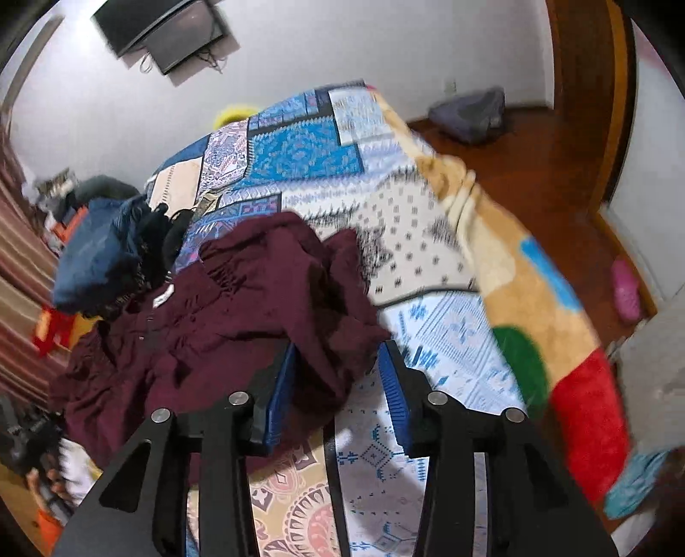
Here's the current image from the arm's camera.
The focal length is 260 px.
[request] Which is the closer of the two, the surface at (204, 236) or the multicoloured fleece blanket at (534, 300)? Tell me briefly.
[reply] That would be the multicoloured fleece blanket at (534, 300).
[request] What's the camera depth reading for the grey bag at (471, 114)? Round it. Tell me briefly.
[reply] About 100 centimeters.
[request] When you look at this picture and think about how far things are from the camera, which would you say is nearer, the surface at (326, 457) or the surface at (395, 99)? Tell me briefly.
[reply] The surface at (326, 457) is in front.
[request] Can you tell how far the surface at (272, 479) is from the camera? Round it. Tell me briefly.
[reply] I'd estimate 14 centimeters.
[request] the surface at (318, 82) or the surface at (388, 114) nearer to camera
Tell me briefly.
[reply] Should be the surface at (388, 114).
